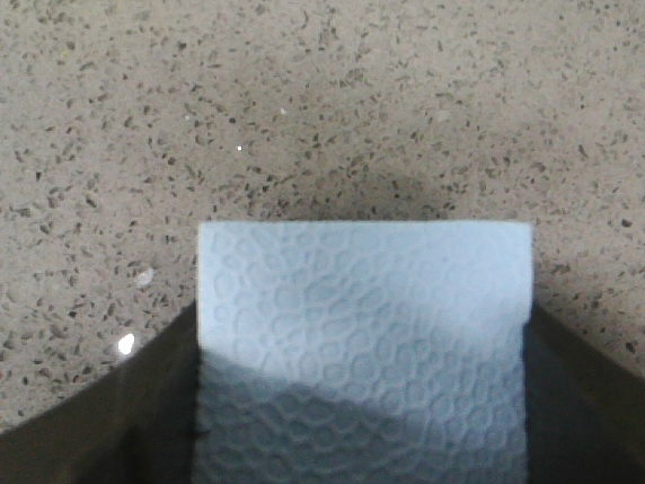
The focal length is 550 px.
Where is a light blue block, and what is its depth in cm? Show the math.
Pixel: (362, 369)
Edges: (201, 358), (521, 358)
Size in the image = 521 - 201 = 320 px
Real size ≈ 5.4 cm
Distance = focal length × real size / size in the image = 550 × 5.4 / 320 = 9.3 cm
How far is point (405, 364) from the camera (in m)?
0.092
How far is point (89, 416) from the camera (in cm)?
7.2
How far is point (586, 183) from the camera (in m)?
0.168
